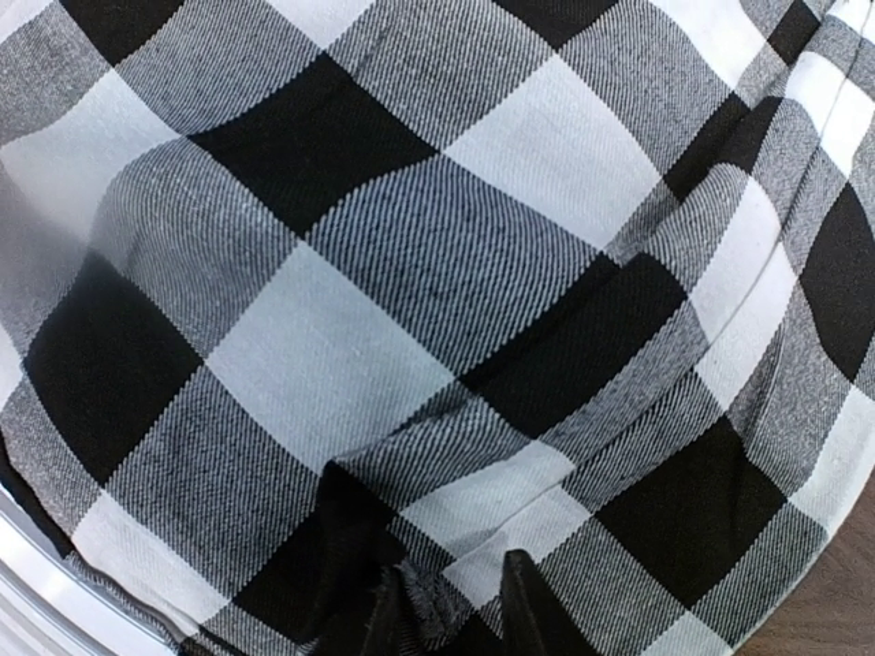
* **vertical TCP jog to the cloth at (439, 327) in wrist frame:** up by 49 mm
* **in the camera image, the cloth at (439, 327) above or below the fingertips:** above
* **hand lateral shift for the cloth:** left by 3 mm
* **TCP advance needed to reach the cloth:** 23 mm
